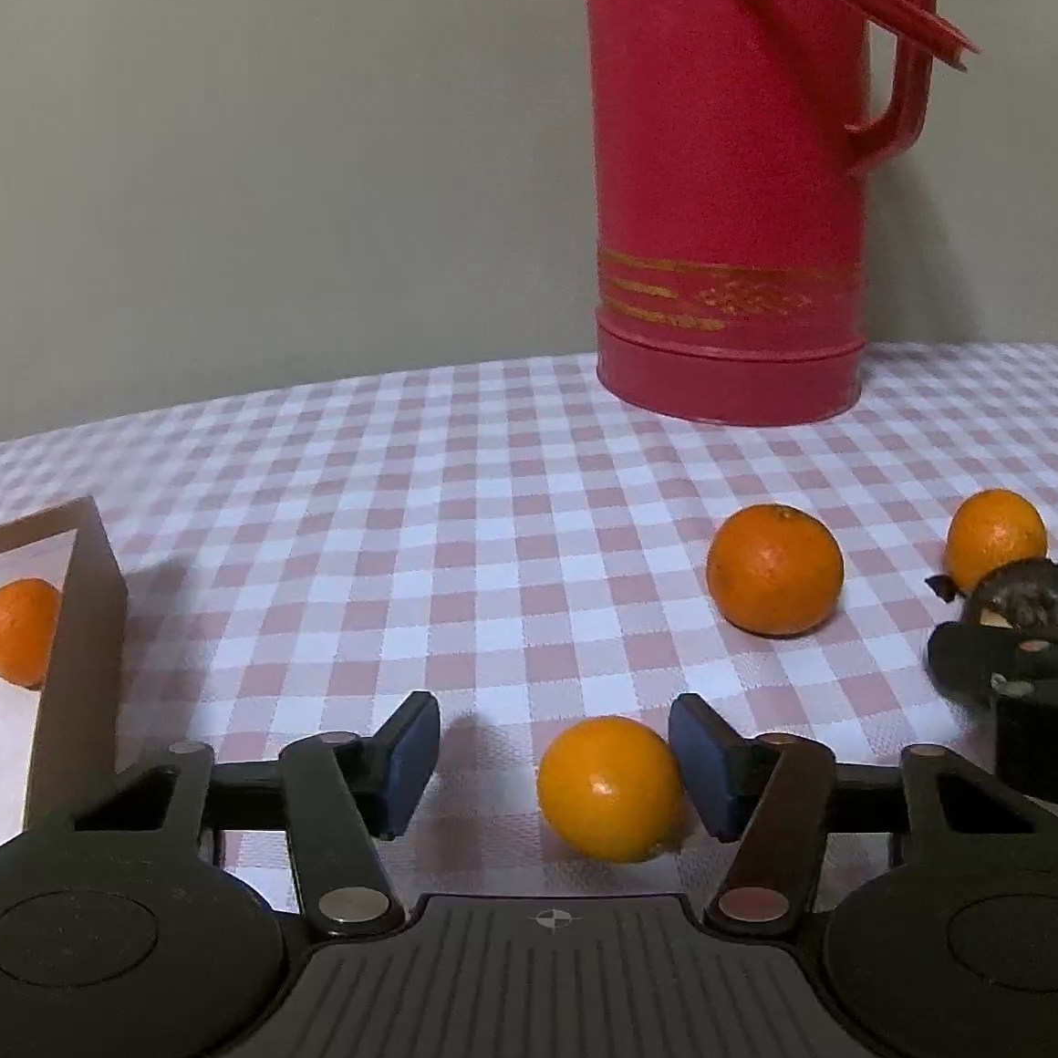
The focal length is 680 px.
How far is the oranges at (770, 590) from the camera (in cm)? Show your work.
Actual span: about 4.0 cm
Edges: (760, 637), (790, 506)
Span in pixels = sqrt((790 - 760)^2 + (637 - 506)^2) = 134 px
Depth = focal length * actual span / span in pixels = 680 * 4.0 / 134 = 20.3 cm
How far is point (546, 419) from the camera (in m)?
0.340
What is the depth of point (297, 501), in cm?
28.7
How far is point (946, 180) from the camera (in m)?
0.390
